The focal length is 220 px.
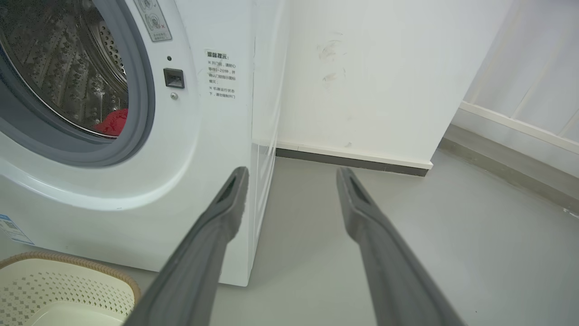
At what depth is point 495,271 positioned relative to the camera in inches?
24.66

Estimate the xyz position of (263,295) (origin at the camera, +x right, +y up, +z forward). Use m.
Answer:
(-0.058, -0.320, 0.525)

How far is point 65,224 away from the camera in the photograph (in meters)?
0.435

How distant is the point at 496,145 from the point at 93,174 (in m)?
1.753

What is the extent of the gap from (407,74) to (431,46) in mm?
108

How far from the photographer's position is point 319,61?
79.4cm

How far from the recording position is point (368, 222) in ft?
0.265

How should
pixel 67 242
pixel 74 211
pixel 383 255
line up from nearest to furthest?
pixel 383 255
pixel 74 211
pixel 67 242

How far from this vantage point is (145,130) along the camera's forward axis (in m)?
0.314

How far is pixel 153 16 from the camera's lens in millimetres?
233

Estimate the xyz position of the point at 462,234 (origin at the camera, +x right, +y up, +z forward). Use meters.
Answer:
(0.592, -0.249, 0.736)

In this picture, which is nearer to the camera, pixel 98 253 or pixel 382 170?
pixel 98 253

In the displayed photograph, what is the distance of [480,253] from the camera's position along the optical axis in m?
0.677

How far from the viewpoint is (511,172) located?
40.58 inches

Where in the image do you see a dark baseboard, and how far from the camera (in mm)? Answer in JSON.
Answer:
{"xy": [352, 161], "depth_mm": 990}

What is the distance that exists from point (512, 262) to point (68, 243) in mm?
1205

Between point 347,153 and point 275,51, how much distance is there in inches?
25.64

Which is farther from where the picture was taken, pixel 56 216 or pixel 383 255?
pixel 56 216
